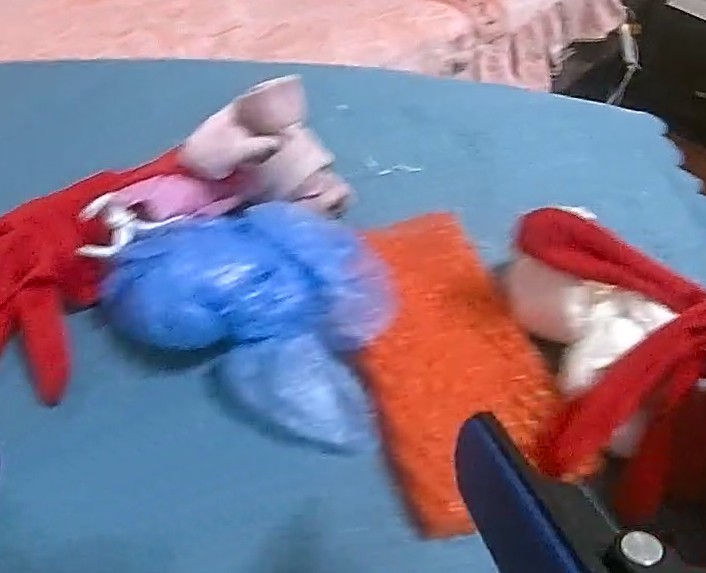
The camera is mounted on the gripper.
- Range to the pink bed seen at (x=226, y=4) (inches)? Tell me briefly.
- 27.2 inches, roughly.
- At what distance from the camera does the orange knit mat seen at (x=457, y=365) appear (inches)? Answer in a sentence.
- Its depth is about 8.3 inches.
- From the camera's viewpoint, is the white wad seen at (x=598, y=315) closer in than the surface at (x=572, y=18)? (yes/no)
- Yes
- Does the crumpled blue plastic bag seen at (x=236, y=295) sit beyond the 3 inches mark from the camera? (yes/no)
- Yes
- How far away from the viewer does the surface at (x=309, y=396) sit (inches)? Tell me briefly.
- Roughly 7.5 inches.
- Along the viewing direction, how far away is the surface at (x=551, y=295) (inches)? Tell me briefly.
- Depth: 8.5 inches.
